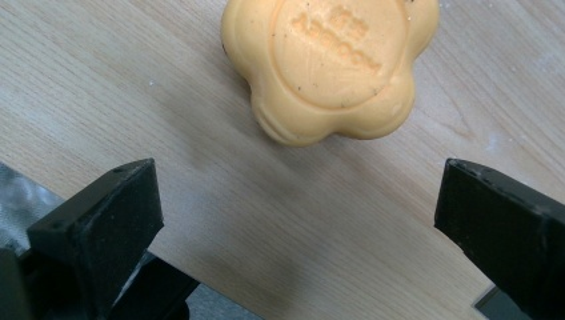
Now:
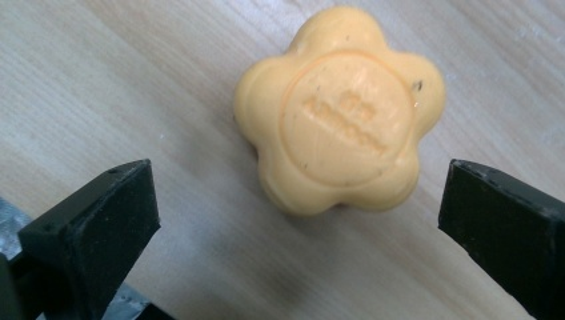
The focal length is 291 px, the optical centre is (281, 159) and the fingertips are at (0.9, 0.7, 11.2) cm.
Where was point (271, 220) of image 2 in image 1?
[268, 164]
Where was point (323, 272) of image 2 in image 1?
[323, 215]
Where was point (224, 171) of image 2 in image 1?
[218, 116]
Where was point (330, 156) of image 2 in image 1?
[323, 77]
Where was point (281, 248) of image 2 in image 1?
[280, 192]
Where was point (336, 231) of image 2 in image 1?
[334, 171]
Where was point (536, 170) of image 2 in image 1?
[531, 99]
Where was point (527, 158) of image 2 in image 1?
[522, 87]
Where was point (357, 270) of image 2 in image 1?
[357, 210]
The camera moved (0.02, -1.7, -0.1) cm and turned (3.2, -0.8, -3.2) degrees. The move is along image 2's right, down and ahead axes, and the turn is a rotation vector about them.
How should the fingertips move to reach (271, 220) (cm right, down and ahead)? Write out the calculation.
Same point in image 1: (268, 164)
Lens distortion: small
Without the rotation = (268, 164) rotated by (-3.2, 0.8, 3.2) degrees = (271, 180)
Disparity in y = 180 - 220 = -40 px
Pixels from centre = 180 - 159 = 21 px
Depth = (focal length · move down - pixels from centre · move ahead) / disparity = (291 · (-1.7) - 21 · (-0.1)) / (-40) = (-494.7 - (-2.1)) / (-40) = -492.6 / (-40) = 12.3 cm
Right of the camera = (x - centre x) · depth / focal length = (271 - 281) · 12.3 / 291 = -0.4 cm
Down from the camera = (y - centre y) · depth / focal length = (220 - 159) · 12.3 / 291 = 2.6 cm
Offset = (right, down, depth) - fingertips = (-0.4, 2.6, 12.3) - (0.9, 0.7, 11.2) = (-1.3, 1.9, 1.1) cm
Is that point where the fingertips would close? no
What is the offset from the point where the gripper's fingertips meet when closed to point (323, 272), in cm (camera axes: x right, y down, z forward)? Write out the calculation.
Same point in image 1: (323, 215)
Lens distortion: small
Without the rotation = (323, 215) rotated by (-3.2, 0.8, 3.2) degrees = (324, 235)
Disparity in y = 235 - 272 = -37 px
Pixels from centre = 235 - 159 = 76 px
Depth = (focal length · move down - pixels from centre · move ahead) / disparity = (291 · (-1.7) - 76 · (-0.1)) / (-37) = (-494.7 - (-7.6)) / (-37) = -487.1 / (-37) = 13.2 cm
Right of the camera = (x - centre x) · depth / focal length = (323 - 281) · 13.2 / 291 = 1.9 cm
Down from the camera = (y - centre y) · depth / focal length = (272 - 159) · 13.2 / 291 = 5.1 cm
Offset = (right, down, depth) - fingertips = (1.9, 5.1, 13.2) - (0.9, 0.7, 11.2) = (1.0, 4.4, 2.0) cm
Is that point where the fingertips would close? no
